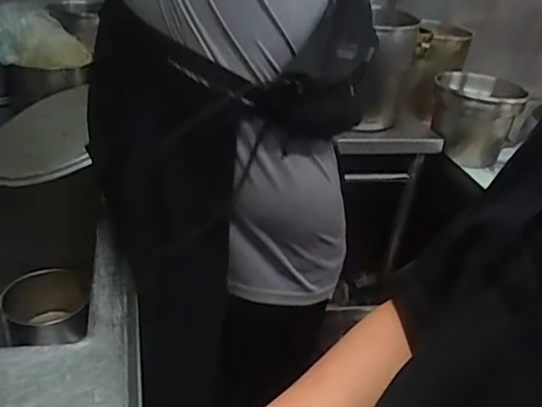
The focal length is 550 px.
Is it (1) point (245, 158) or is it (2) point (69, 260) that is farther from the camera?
(2) point (69, 260)

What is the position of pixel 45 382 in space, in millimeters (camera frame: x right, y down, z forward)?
(-255, 203, 618)

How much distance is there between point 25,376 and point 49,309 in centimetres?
61.6

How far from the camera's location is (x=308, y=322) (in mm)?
879

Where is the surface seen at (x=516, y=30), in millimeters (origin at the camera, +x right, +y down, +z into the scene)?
(791, -560, 1812)

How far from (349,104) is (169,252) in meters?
0.29

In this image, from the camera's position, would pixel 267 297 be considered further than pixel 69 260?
No

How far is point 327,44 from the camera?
0.71 metres

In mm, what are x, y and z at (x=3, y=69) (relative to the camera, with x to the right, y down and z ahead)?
(-633, -318, 1289)

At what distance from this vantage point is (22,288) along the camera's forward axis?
112.7 centimetres

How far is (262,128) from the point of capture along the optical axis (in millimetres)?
705

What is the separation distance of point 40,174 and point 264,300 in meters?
0.46

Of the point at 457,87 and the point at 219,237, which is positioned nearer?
the point at 219,237

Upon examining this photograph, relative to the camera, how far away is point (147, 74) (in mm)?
682

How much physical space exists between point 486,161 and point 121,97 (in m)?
1.05

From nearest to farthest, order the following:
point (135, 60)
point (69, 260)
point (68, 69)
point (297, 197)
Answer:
point (135, 60) → point (297, 197) → point (69, 260) → point (68, 69)

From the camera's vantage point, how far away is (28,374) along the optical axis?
0.62 metres

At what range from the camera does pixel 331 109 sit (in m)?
0.69

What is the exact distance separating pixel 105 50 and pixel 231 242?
0.927 feet

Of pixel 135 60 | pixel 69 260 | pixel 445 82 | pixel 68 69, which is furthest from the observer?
pixel 445 82

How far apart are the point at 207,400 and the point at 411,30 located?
96.7cm

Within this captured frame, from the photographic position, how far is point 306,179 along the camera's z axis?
0.78 meters

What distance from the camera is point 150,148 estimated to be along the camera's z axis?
799 mm
